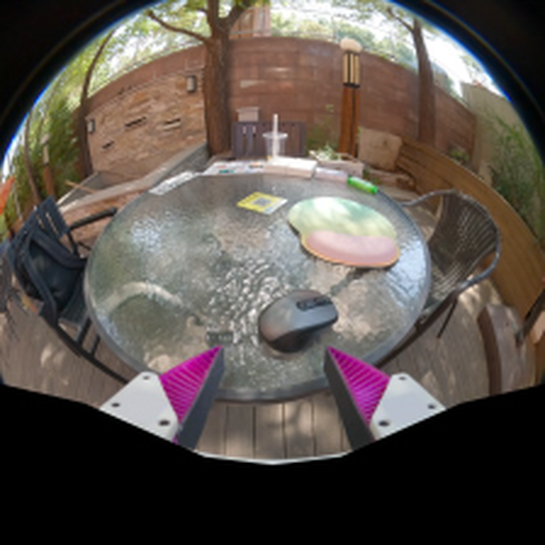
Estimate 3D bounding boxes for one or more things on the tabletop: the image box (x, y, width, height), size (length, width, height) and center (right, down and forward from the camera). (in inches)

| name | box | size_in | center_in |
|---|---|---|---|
| black computer mouse | [258, 290, 80, 63] | [3.4, 2.0, 1.3] | [1.1, 2.1, 9.0] |

